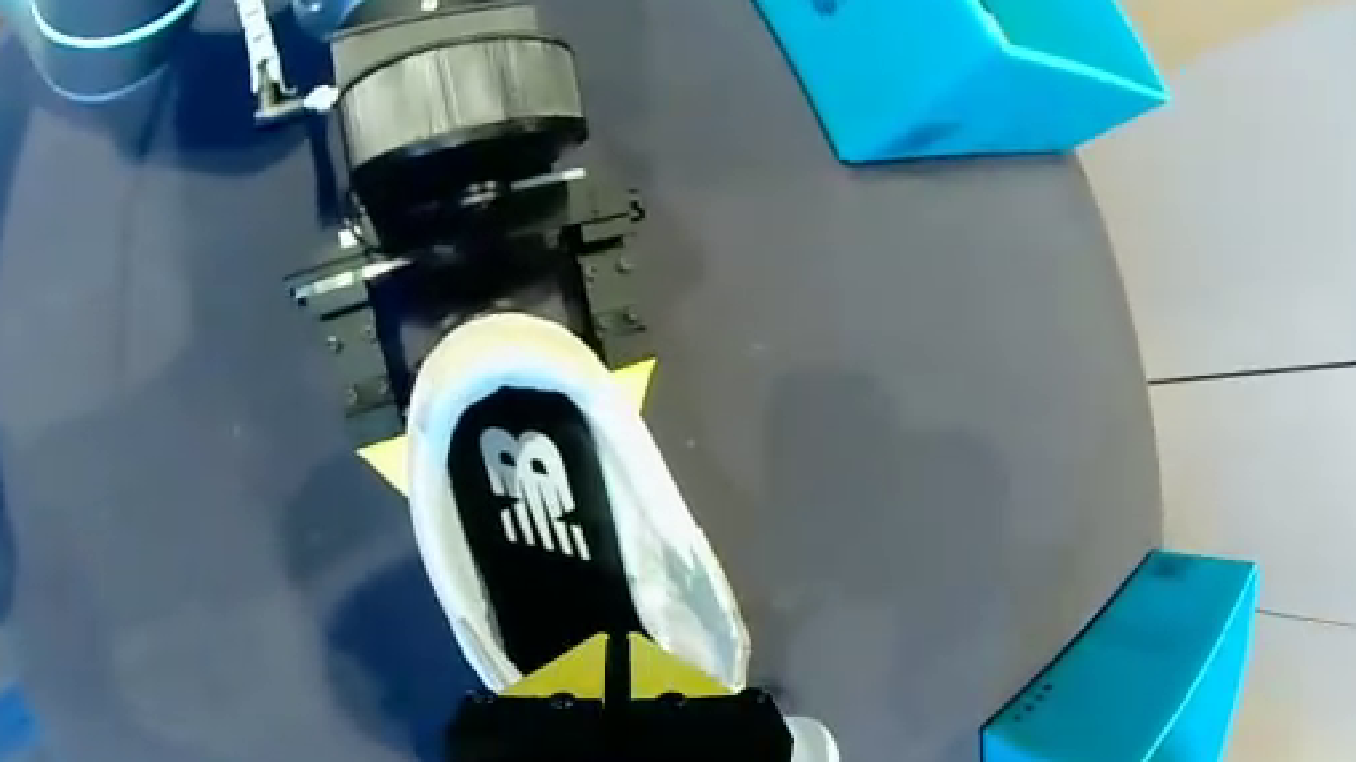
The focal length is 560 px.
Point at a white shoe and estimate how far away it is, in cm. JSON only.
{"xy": [558, 528], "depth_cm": 21.6}
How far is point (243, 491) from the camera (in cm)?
22.7
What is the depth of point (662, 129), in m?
0.273
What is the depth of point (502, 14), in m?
0.144
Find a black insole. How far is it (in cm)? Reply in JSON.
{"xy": [520, 456], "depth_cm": 21.2}
